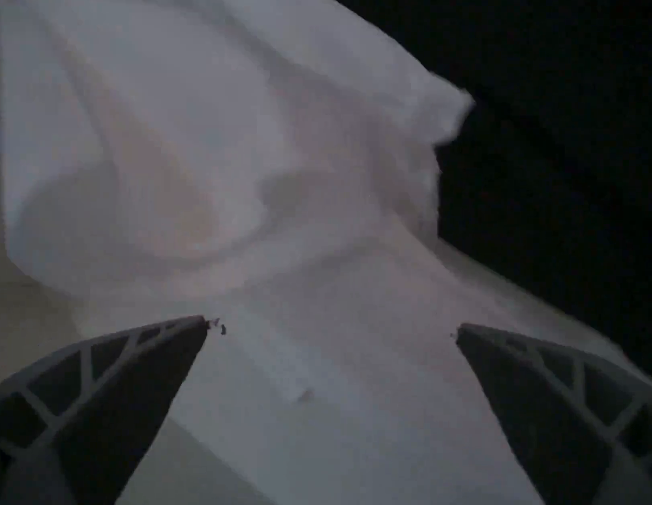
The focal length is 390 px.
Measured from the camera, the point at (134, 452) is 84 mm away.
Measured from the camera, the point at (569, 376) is 79 mm away.
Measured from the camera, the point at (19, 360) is 508 mm away.
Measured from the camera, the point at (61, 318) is 649 mm away.
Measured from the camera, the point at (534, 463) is 81 mm away.
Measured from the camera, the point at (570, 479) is 68 mm away.
